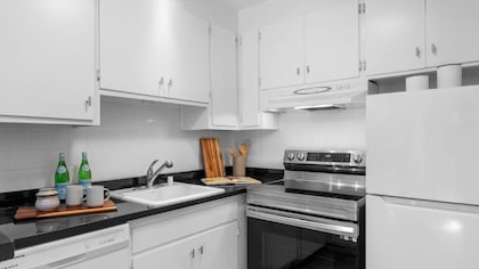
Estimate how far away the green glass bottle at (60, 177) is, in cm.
180.9
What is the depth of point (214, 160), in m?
2.877
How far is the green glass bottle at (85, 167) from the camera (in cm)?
191.9
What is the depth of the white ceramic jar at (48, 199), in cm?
152.8
